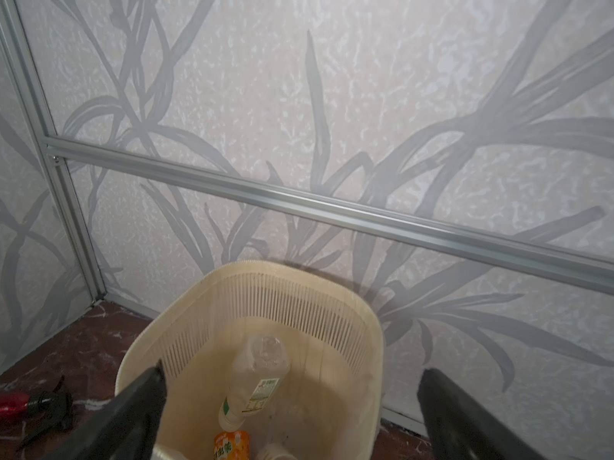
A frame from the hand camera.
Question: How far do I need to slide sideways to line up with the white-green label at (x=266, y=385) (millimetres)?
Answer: 29 millimetres left

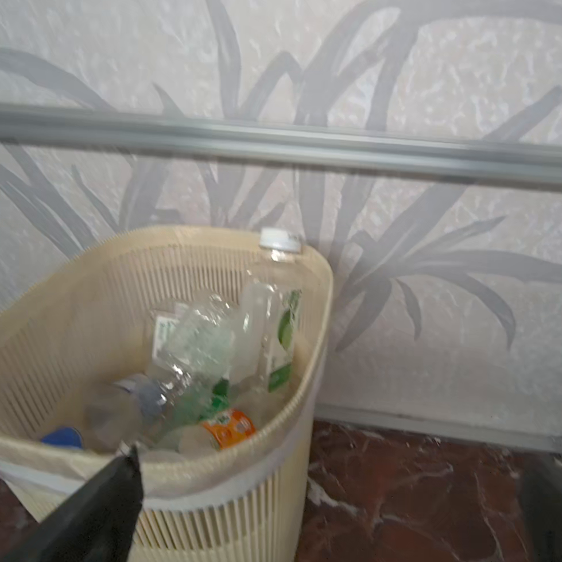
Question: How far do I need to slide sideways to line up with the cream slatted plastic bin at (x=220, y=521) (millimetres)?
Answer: 64 millimetres left

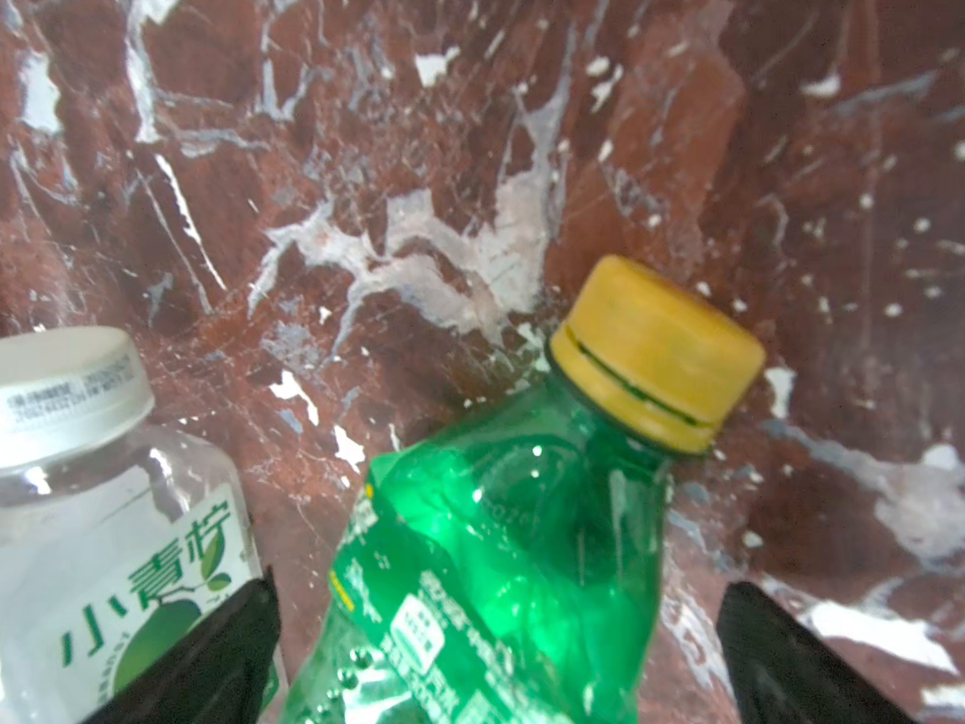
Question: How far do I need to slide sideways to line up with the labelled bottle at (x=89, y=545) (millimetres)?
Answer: 94 millimetres left

